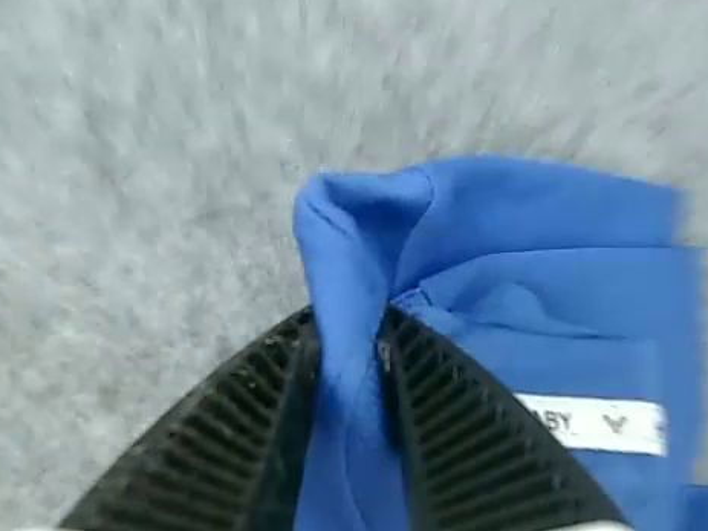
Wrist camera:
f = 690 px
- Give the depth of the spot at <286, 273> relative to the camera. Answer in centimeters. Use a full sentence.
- From the lens, the spot at <286, 273> is about 19.1 centimeters away.
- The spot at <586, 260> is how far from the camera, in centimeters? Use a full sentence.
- The spot at <586, 260> lies at roughly 18.2 centimeters from the camera.
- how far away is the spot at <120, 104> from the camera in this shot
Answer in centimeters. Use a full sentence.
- Relative to the camera, the spot at <120, 104> sits at a depth of 17.7 centimeters.
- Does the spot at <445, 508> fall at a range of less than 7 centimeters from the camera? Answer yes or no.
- no
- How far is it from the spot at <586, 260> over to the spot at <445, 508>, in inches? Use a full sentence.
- A straight line from the spot at <586, 260> to the spot at <445, 508> would be 4.3 inches long.
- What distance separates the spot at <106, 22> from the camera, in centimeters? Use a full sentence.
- Along the camera's viewing axis, the spot at <106, 22> is 17.2 centimeters out.
